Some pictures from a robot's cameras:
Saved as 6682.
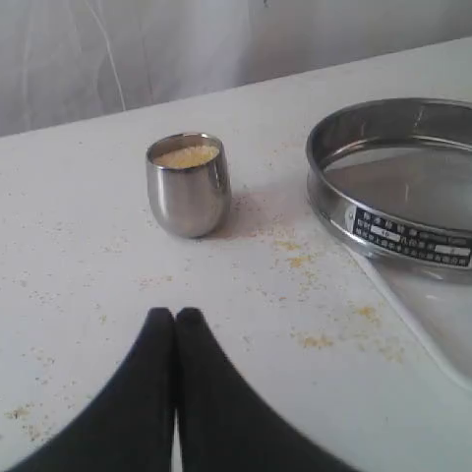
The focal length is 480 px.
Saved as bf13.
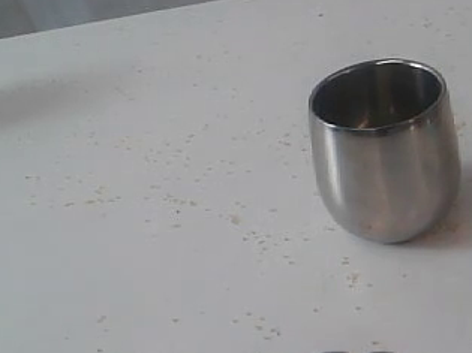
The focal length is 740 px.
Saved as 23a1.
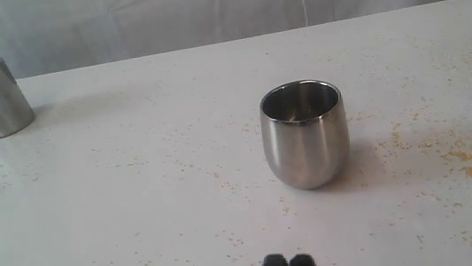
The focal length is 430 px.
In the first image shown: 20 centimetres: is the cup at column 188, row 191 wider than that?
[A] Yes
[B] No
B
